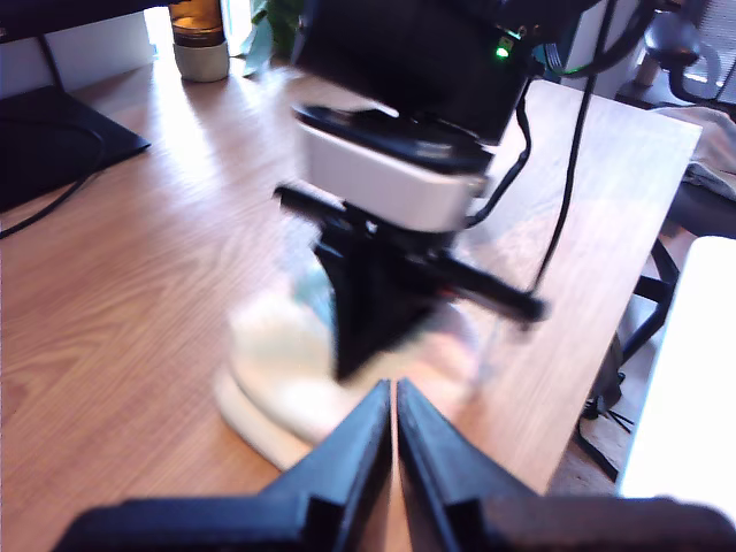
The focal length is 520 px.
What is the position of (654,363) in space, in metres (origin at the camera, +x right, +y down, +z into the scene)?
(0.192, 0.056, 0.361)

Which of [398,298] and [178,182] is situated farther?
[178,182]

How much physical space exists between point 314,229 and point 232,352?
0.465ft

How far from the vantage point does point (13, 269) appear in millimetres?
370

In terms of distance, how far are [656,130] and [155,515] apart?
685 mm

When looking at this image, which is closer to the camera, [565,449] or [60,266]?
[565,449]

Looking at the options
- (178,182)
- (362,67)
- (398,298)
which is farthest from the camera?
(178,182)

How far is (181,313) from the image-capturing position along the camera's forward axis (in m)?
0.352

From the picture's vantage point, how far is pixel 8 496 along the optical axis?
0.255 metres

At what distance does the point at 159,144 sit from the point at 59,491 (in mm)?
352

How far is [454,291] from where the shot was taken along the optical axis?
0.275 meters

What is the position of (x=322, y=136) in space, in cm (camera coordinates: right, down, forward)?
(-2.1, -5.7, 20.4)

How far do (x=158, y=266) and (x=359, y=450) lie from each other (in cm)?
33.3

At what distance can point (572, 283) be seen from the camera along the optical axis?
0.404m

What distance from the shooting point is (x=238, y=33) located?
68.6 centimetres

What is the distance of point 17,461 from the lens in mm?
268

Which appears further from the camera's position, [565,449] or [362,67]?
[565,449]

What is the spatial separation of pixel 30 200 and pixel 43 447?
0.801 ft

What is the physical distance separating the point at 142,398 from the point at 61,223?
19.3 cm

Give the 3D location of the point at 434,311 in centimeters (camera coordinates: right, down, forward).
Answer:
(4.1, 2.0, 36.8)

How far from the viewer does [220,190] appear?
0.461 metres

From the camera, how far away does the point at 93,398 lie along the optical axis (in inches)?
11.79

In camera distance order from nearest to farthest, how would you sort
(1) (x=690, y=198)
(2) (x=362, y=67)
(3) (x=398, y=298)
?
(2) (x=362, y=67), (3) (x=398, y=298), (1) (x=690, y=198)
